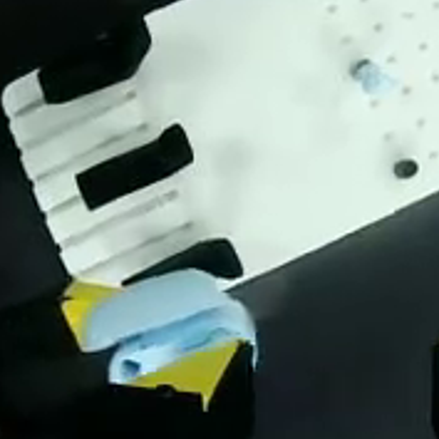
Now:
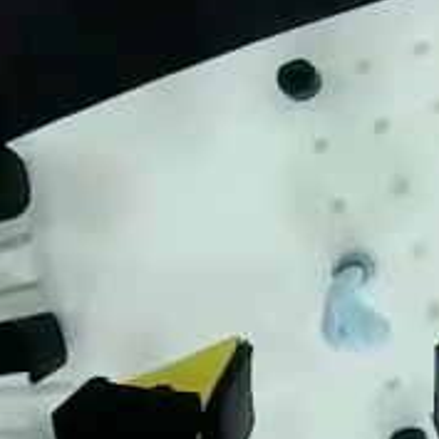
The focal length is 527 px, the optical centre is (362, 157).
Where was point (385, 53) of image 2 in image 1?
out of view
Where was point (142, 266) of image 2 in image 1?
[230, 92]
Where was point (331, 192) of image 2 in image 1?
[341, 33]
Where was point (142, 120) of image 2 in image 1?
[219, 5]
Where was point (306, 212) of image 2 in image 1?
[329, 45]
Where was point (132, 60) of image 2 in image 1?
out of view
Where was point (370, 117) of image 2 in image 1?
out of view
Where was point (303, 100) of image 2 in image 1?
out of view
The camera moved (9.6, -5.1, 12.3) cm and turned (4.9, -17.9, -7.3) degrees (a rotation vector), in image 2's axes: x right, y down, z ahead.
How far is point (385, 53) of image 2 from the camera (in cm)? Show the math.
Same point in image 1: out of view, so can't triangulate
Estimated depth ≈ 16.3 cm
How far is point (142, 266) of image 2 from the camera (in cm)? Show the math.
Same point in image 1: (230, 92)
Lens distortion: too large to triangulate
Estimated depth ≈ 16.5 cm
